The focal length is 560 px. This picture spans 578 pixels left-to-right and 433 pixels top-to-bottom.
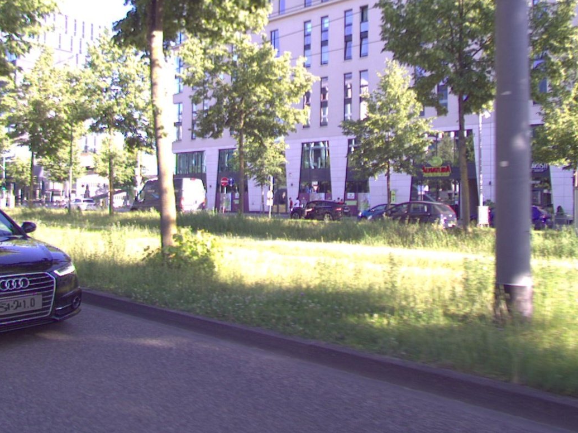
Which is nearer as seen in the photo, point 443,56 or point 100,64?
point 443,56

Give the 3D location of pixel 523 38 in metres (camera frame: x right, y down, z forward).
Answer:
(2.15, -1.58, 5.02)

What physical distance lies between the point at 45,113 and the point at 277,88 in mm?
19123

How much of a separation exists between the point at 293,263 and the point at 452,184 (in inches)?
1560

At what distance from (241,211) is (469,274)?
1489 centimetres

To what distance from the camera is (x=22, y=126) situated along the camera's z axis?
37528mm

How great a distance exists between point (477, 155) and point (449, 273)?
35009 mm

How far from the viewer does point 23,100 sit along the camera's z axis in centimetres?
3692

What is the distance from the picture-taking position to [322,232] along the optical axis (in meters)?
17.8

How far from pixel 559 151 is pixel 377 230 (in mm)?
12478

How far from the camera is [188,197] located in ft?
115

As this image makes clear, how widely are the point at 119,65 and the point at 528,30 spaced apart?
93.6 feet

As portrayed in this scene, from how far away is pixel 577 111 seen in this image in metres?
25.5

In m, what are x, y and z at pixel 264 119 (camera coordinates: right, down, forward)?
(-1.06, -4.03, 23.55)

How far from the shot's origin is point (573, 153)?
25493 mm

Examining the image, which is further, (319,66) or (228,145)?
(228,145)

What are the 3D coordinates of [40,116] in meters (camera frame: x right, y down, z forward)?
(-15.49, -6.03, 34.27)

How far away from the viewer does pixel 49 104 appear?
36.5 meters

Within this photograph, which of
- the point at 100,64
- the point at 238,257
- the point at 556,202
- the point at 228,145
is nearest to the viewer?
the point at 238,257

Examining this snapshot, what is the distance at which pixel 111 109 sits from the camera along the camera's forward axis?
2906 centimetres

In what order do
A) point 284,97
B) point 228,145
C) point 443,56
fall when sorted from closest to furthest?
point 443,56
point 284,97
point 228,145

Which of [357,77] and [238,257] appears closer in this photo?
[238,257]

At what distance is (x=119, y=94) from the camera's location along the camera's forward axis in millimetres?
30093
